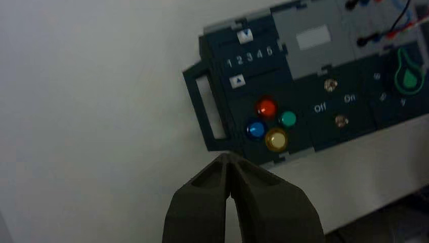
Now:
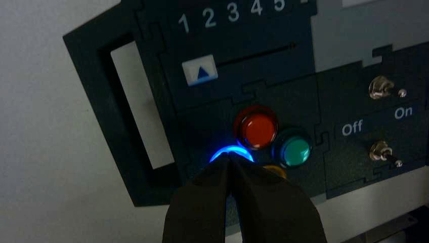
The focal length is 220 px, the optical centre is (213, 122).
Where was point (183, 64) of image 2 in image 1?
[229, 78]
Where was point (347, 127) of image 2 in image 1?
[317, 107]
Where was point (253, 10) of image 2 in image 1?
[258, 55]
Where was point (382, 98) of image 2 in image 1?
[333, 90]
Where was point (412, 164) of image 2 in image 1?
[365, 129]
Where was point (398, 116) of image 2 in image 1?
[346, 100]
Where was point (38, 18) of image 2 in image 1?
[157, 71]
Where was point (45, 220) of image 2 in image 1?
[145, 186]
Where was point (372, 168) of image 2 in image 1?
[339, 132]
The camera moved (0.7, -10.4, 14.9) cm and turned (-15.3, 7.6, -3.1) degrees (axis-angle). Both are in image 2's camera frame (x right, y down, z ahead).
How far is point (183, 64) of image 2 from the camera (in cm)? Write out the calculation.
In image 1: (229, 78)
Lens distortion: small
Without the rotation = (229, 78) rotated by (15.3, -7.6, 3.1) degrees = (204, 12)
Parallax in y = 12 − 64 = -52 px
Pixels from centre = 12 − 122 = -110 px
Depth = (focal length × move down − pixels from centre × move ahead) / parallax = (220 × (-10.4) − (-110) × 14.9) / (-52) = (-2288 − (-1639)) / (-52) = -649 / (-52) = 12.5 cm
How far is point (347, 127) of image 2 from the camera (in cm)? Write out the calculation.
In image 1: (317, 107)
Lens distortion: small
Without the rotation = (317, 107) rotated by (15.3, -7.6, 3.1) degrees = (290, 53)
Parallax in y = 53 − 127 = -74 px
Pixels from centre = 53 − 122 = -69 px
Depth = (focal length × move down − pixels from centre × move ahead) / parallax = (220 × (-10.4) − (-69) × 14.9) / (-74) = (-2288 − (-1028.1)) / (-74) = -1259.9 / (-74) = 17.0 cm
